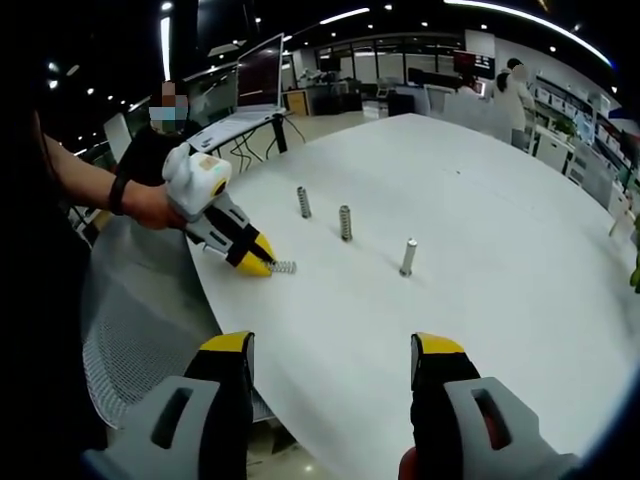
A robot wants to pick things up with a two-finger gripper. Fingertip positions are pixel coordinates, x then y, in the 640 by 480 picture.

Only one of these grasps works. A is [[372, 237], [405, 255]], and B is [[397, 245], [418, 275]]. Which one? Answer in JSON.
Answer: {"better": "B", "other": "finger_hits_object"}

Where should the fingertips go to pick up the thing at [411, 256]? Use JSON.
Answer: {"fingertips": [[392, 254], [423, 264]]}

